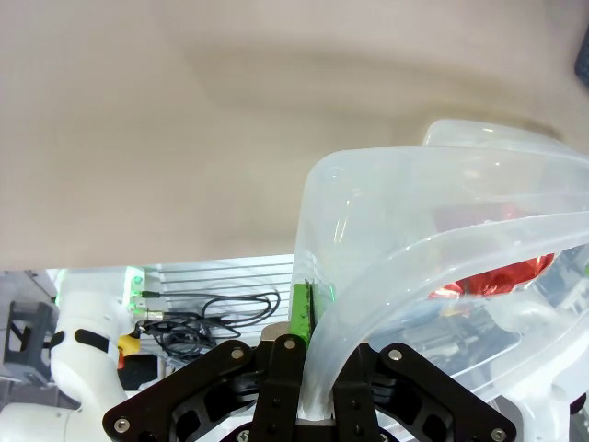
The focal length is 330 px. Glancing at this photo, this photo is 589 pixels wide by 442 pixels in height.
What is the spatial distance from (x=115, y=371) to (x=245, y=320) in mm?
369

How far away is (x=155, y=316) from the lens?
0.591 meters

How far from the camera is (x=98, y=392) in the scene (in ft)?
1.173

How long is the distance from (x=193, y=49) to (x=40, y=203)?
9.67 inches

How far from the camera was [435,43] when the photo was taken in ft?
0.932

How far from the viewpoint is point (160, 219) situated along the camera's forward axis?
0.359 metres

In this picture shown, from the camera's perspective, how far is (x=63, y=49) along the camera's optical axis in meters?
0.213

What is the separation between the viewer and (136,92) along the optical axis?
0.262 m

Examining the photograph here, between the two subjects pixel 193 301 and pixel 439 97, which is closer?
pixel 439 97

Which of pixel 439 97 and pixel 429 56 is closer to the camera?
pixel 429 56

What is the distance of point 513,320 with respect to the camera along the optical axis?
1.812 feet

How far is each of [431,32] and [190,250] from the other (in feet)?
1.210

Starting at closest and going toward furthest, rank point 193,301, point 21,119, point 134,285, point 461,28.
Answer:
point 21,119 < point 461,28 < point 134,285 < point 193,301

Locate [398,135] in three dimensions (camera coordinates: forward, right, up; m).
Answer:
(0.351, 0.116, 0.100)

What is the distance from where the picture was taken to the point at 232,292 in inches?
27.01

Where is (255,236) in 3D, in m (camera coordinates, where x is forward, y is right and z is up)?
(0.407, -0.048, -0.013)

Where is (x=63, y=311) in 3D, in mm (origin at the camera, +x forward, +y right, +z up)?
(434, -371, -138)

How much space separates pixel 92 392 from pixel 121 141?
0.330 metres

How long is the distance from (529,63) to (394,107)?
20.8 centimetres

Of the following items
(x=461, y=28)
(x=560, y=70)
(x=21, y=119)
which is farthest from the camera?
(x=560, y=70)

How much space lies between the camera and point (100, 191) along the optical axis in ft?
1.038

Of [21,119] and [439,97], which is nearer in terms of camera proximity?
[21,119]

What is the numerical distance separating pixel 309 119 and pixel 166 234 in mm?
210
